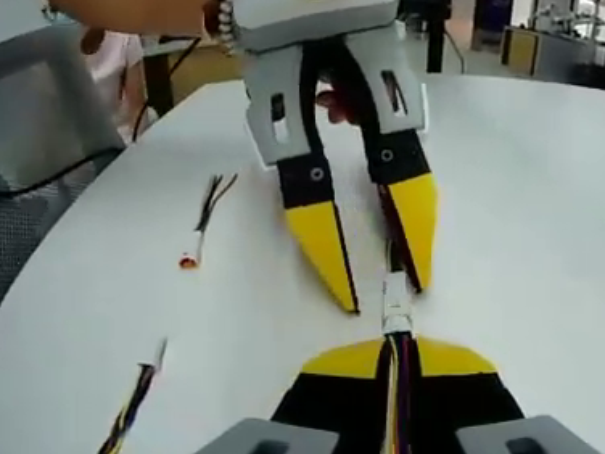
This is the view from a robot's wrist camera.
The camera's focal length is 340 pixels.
**What's the camera's distance to point (171, 145) in centimetres?**
32.9 cm.

**What's the camera's distance to point (544, 361) in centimetres?**
10.4 cm.

**What's the camera's distance to point (510, 41) in centimetres?**
369.7 cm.

